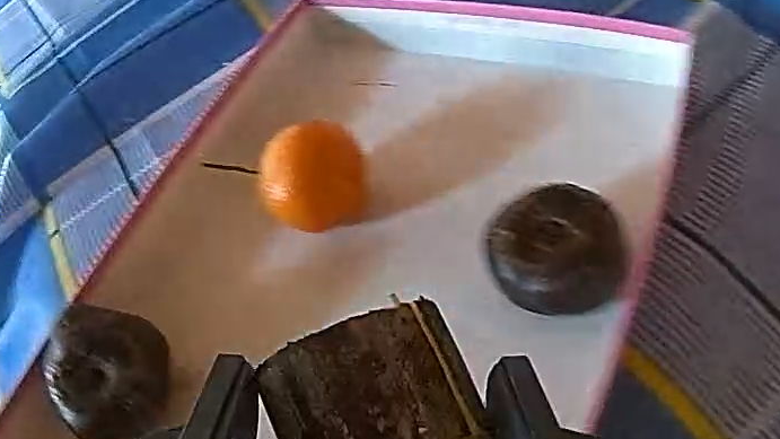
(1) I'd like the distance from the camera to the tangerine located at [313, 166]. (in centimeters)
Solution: 24.7 cm
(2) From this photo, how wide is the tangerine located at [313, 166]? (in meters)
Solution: 0.039 m
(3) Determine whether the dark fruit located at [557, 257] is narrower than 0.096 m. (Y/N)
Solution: Y
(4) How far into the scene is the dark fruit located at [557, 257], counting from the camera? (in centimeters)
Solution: 20.7 cm
